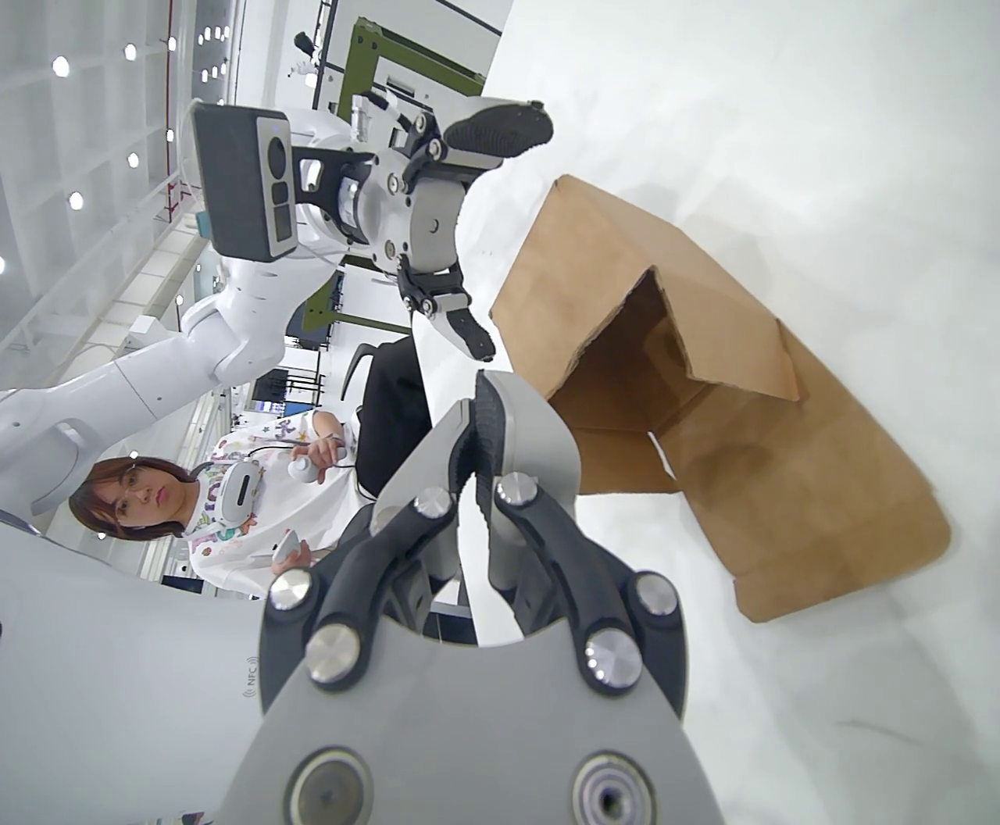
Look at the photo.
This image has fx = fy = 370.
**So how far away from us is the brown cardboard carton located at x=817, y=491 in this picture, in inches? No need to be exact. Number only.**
5

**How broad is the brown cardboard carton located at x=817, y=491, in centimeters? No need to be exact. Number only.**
10

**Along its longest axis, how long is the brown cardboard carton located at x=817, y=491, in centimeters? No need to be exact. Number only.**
19

